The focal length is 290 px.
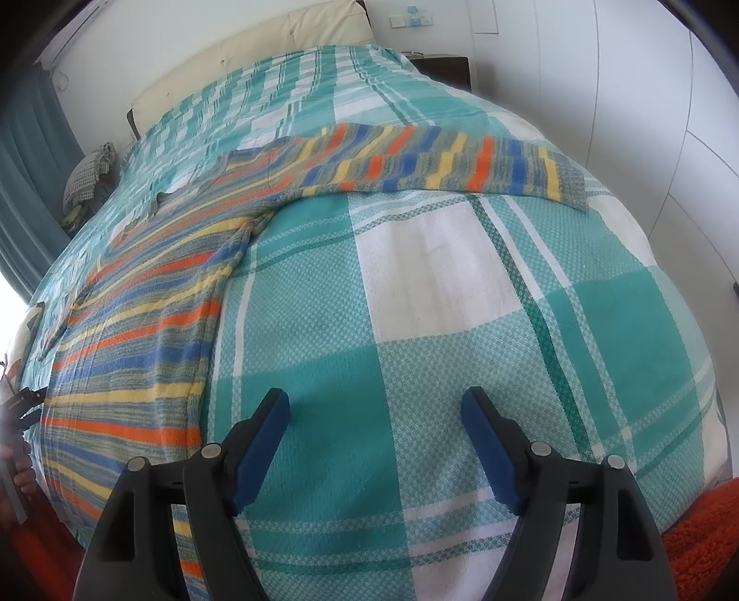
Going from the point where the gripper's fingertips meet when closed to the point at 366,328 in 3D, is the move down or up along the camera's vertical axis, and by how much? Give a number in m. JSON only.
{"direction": "up", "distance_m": 0.031}

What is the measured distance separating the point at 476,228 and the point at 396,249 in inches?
1.89

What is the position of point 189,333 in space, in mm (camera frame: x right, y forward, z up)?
(-117, 152, -10)

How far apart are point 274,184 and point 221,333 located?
0.163 m

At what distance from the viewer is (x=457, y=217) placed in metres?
0.157

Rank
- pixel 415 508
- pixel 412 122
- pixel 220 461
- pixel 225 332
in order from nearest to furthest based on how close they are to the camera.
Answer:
pixel 220 461 → pixel 415 508 → pixel 225 332 → pixel 412 122

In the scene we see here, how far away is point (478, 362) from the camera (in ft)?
0.370

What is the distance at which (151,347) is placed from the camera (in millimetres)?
155

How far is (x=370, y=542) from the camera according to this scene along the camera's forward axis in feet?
0.277

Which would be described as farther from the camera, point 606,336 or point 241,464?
point 606,336

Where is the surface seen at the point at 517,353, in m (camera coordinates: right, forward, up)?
(0.061, 0.110, -0.015)

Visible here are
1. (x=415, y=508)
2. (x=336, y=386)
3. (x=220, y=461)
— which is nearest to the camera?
(x=220, y=461)

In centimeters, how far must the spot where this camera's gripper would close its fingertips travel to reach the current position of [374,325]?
3.3

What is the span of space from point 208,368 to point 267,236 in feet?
0.352

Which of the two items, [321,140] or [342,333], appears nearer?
[342,333]

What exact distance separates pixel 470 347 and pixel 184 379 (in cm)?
15.2

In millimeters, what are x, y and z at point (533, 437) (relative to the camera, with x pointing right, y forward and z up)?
(62, 91, -47)

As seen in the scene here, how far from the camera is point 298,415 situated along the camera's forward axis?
0.117m

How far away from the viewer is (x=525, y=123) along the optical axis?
0.760 feet

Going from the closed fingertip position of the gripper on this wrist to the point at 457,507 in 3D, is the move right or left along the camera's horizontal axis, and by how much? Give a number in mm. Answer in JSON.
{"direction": "right", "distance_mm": 30}

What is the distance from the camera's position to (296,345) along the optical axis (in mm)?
137

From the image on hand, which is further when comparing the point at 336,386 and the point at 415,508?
the point at 336,386

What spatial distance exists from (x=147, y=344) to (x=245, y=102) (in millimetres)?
1280

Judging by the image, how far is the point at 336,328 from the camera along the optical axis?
0.137 meters

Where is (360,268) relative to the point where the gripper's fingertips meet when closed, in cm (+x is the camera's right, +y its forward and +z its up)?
(-0.8, 2.4, 6.3)

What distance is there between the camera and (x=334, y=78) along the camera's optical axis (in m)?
0.757

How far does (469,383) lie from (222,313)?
0.145m
